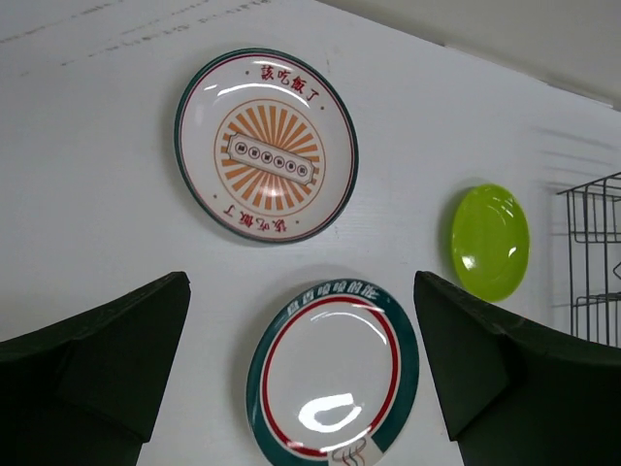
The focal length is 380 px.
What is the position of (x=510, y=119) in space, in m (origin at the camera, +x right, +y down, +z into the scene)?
(0.280, -0.168, 0.534)

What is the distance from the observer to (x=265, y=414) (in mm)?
340

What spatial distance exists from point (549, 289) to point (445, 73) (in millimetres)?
353

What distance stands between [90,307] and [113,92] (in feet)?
0.557

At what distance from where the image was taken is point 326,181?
1.268 feet

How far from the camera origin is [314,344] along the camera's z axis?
372 mm

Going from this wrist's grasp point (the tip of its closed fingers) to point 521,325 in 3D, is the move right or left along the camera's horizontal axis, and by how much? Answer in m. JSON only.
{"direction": "right", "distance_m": 0.055}

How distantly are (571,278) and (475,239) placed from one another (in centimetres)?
23.6

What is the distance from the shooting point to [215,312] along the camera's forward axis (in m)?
0.333

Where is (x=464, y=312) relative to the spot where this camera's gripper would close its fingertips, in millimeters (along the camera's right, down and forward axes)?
(46, 3, -49)

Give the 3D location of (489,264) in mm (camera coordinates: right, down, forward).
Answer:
(231, 34, 496)

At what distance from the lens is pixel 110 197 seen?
0.975 feet

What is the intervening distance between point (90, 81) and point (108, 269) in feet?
0.484

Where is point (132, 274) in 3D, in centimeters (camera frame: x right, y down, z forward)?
(-14.5, 2.9, 30.4)

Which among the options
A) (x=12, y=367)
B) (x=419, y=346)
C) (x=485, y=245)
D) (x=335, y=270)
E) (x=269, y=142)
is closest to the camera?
(x=12, y=367)

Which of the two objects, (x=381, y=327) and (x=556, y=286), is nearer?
(x=381, y=327)

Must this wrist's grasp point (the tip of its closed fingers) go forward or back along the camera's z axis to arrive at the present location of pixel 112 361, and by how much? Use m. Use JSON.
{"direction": "back", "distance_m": 0.054}

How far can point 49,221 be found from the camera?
0.279 metres

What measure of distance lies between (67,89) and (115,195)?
0.282 feet

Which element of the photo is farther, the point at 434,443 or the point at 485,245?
the point at 485,245

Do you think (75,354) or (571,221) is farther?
(571,221)

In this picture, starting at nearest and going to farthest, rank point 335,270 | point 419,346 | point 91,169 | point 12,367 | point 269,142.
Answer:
1. point 12,367
2. point 91,169
3. point 269,142
4. point 335,270
5. point 419,346

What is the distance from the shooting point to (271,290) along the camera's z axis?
1.173ft

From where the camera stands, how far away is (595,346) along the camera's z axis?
74mm

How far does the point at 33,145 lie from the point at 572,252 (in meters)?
0.701

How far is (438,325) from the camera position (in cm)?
12.2

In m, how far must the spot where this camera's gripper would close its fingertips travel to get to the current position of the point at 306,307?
0.217
